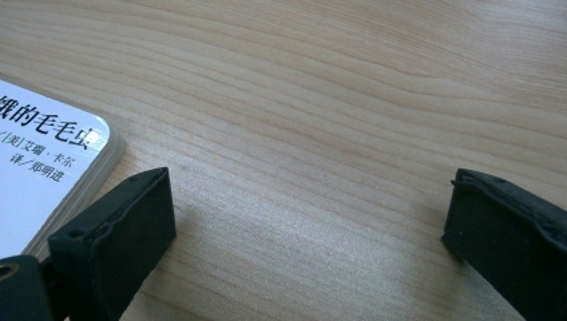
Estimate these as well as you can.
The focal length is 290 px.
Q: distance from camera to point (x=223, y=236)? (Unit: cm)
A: 9.8 cm
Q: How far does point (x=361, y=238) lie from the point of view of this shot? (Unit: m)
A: 0.097 m
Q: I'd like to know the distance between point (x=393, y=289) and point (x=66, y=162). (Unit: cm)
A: 11.6 cm
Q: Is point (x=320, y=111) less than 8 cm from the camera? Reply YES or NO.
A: NO
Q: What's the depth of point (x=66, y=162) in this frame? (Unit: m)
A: 0.098 m
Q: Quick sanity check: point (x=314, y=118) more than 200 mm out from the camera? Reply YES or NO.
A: NO
